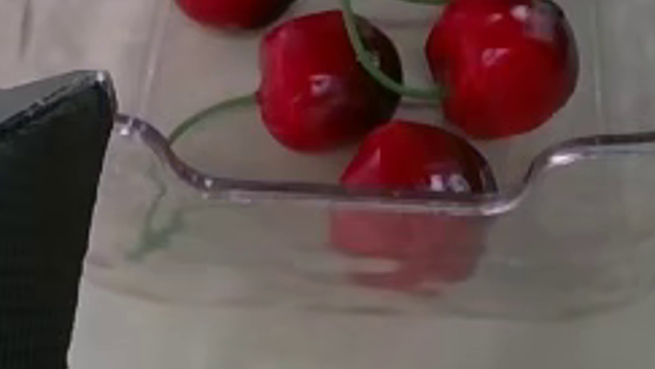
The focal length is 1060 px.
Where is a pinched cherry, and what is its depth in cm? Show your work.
Location: (502, 52)
Edge pixels: (436, 82), (573, 39)
Size in the image = sqrt((573 - 436)^2 + (82 - 39)^2) = 144 px
Physical size: about 2.9 cm
Distance = focal length * physical size / size in the image = 1060 * 2.9 / 144 = 21.3 cm
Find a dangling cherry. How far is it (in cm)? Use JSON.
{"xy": [438, 173], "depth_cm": 19.4}
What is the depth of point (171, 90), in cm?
23.0
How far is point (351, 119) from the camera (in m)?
0.211
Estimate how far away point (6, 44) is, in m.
0.230
